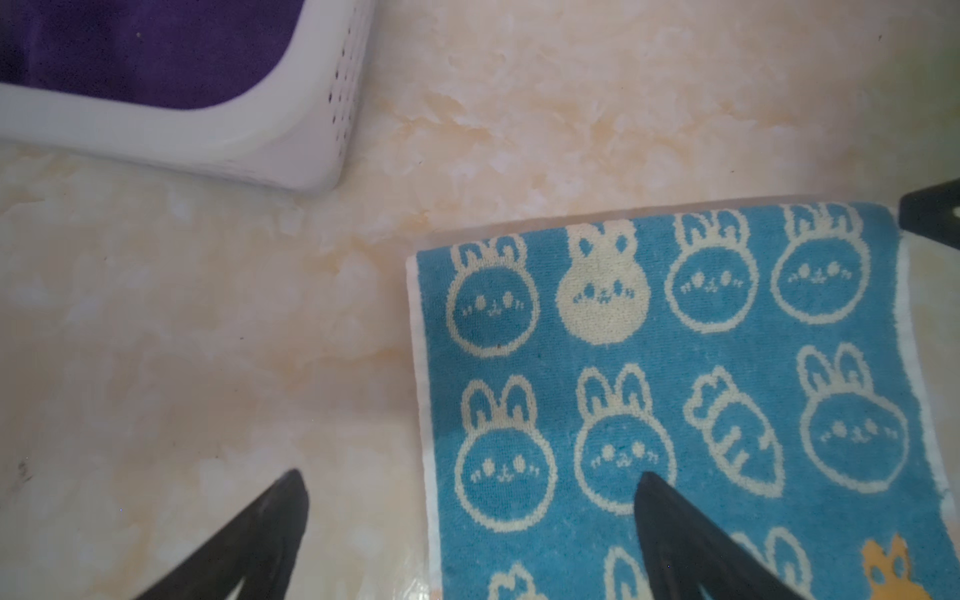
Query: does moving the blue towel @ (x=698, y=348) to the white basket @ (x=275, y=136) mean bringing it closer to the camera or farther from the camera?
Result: closer
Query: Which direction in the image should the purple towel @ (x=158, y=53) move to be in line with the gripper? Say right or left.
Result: right
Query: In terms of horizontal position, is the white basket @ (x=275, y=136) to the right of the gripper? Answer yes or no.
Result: No
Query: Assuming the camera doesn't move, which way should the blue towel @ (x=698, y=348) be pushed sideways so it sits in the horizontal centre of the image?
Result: left
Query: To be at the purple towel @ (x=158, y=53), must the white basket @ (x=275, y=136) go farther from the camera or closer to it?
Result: farther
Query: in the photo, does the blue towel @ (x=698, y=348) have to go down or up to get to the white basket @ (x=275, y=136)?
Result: up
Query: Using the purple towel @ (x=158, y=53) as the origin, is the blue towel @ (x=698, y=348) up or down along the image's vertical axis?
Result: down
